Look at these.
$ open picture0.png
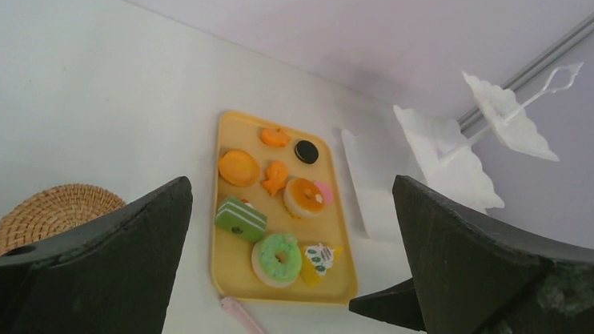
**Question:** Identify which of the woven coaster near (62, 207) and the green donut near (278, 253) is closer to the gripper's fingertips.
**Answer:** woven coaster

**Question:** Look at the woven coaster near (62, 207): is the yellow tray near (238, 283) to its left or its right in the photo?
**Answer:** right

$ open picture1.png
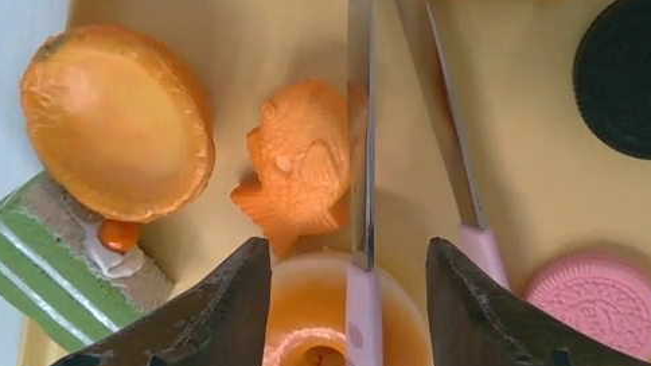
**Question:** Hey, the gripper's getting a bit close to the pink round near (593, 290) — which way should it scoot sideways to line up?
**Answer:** right

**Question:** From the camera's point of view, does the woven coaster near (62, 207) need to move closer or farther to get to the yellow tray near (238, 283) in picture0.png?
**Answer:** farther

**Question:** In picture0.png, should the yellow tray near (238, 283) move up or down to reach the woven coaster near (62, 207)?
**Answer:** up

